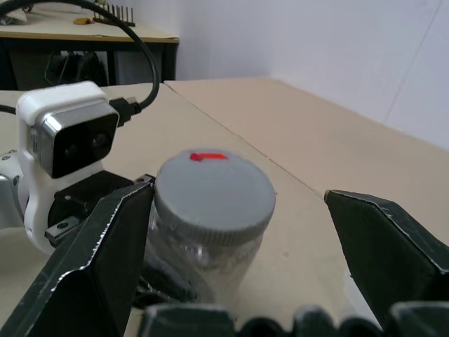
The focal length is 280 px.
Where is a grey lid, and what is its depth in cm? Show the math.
Pixel: (217, 201)
Endpoints: (155, 193), (274, 201)
Size in the image = √((274 - 155)² + (201 - 193)²) = 119 px
Physical size ≈ 4.5 cm
Depth = focal length · physical size / size in the image = 280 · 4.5 / 119 = 10.6 cm
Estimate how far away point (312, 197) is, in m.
0.372
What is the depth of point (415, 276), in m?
0.062
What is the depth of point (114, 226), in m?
0.066
